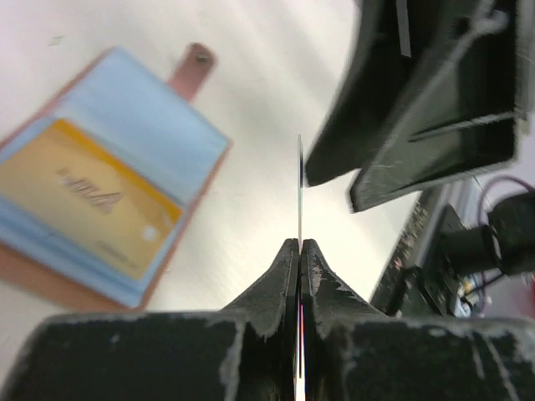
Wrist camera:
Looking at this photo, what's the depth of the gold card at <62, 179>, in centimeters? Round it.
19
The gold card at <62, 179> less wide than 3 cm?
no
